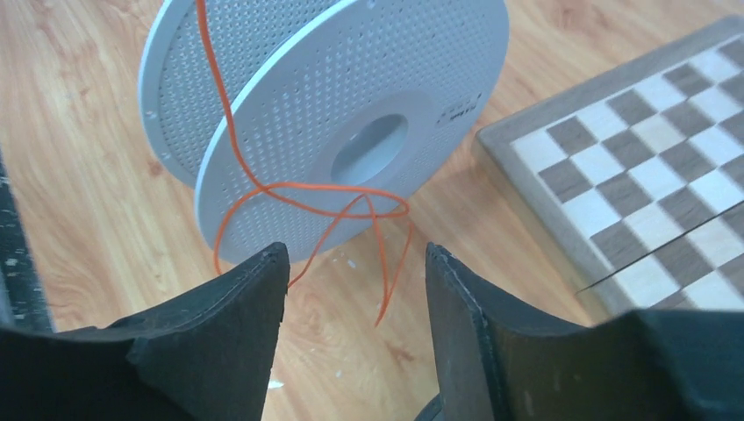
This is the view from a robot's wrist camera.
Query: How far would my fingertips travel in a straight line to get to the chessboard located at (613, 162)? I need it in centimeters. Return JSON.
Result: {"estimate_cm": 24.8}
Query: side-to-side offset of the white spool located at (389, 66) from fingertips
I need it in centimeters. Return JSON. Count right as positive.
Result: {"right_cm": 1.5}
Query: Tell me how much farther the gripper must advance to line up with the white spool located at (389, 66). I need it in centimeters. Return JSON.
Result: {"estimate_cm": 6.7}
